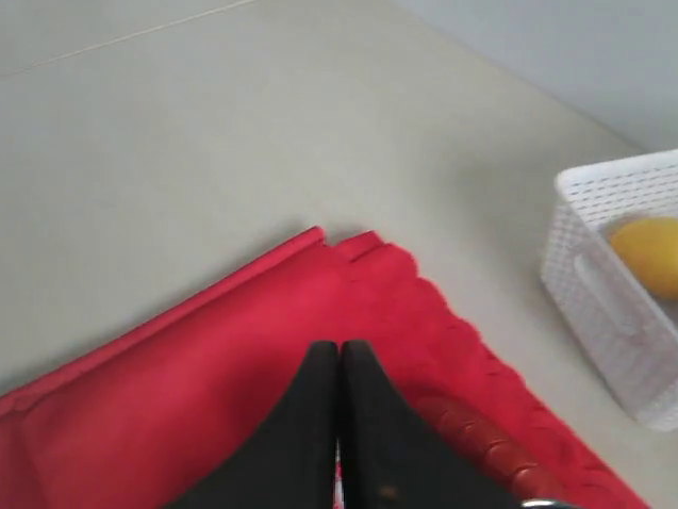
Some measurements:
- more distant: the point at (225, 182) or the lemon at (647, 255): The point at (225, 182)
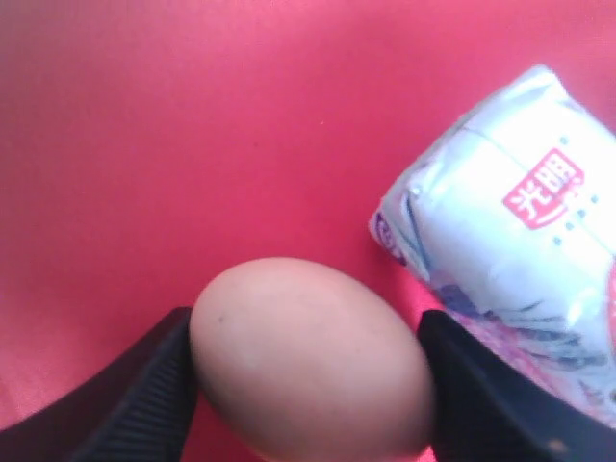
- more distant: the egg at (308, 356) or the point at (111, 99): The point at (111, 99)
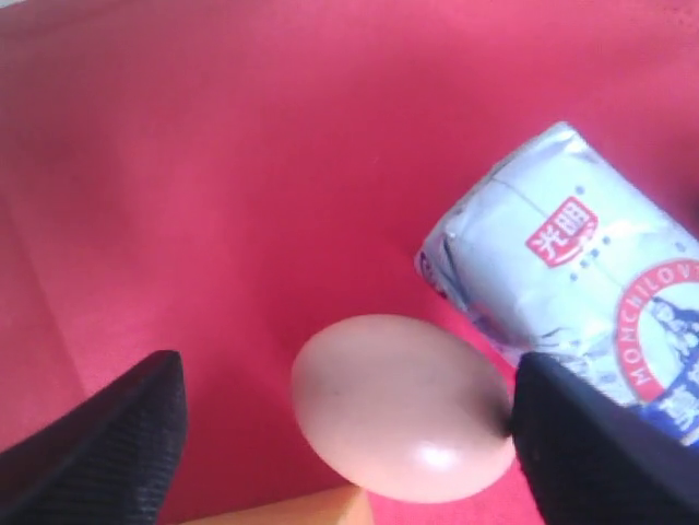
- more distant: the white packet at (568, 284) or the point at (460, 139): The point at (460, 139)
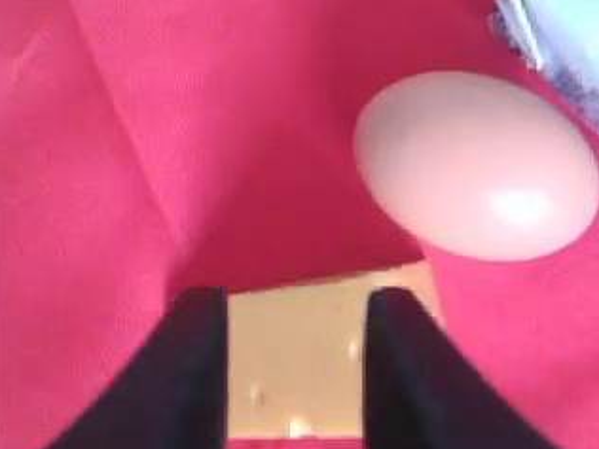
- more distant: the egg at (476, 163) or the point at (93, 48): The point at (93, 48)
